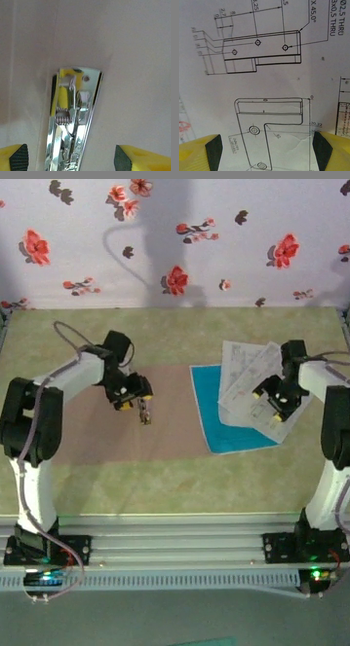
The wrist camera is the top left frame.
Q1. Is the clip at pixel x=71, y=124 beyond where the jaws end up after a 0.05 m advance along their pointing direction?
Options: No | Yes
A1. No

